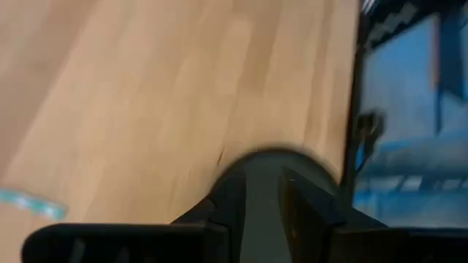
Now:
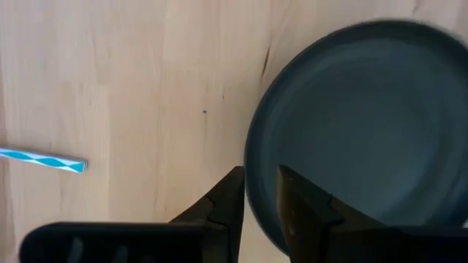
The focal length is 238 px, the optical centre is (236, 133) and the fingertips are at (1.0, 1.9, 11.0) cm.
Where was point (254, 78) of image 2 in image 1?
[212, 165]
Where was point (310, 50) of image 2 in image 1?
[254, 152]
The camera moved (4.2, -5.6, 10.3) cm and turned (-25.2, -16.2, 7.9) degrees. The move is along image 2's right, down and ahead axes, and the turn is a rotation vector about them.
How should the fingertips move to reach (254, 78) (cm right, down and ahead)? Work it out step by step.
Same point in image 1: (212, 165)
Lens distortion: small
Without the rotation = (212, 165) rotated by (25.2, 16.2, -7.9) degrees = (278, 55)
Parallax in x = 278 - 254 = 24 px
Pixels from centre = 278 - 236 = 42 px
Depth = (focal length × move right - pixels from centre × move ahead) / parallax = (238 × 4.2 - 42 × 10.3) / 24 = (999.6 - 432.6) / 24 = 567 / 24 = 23.6 cm
Right of the camera = (x - centre x) × depth / focal length = (254 - 236) × 23.6 / 238 = 1.8 cm
Down from the camera = (y - centre y) × depth / focal length = (78 - 133) × 23.6 / 238 = -5.5 cm
From the fingertips = (right, down, depth) - fingertips = (1.8, -5.5, 23.6) - (1.0, 1.9, 11.0) = (0.8, -7.4, 12.6) cm
Between the fingers? no
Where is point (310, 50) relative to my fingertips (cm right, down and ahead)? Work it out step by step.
Same point in image 1: (254, 152)
Lens distortion: small, but the parallax is too slight for a reliable depth
Depth ≈ 20.9 cm
Right of the camera ≈ 6.6 cm
Down from the camera ≈ -7.4 cm
From the fingertips = (right, down, depth) - fingertips = (6.6, -7.4, 20.9) - (1.0, 1.9, 11.0) = (5.6, -9.3, 9.9) cm
Between the fingers? no
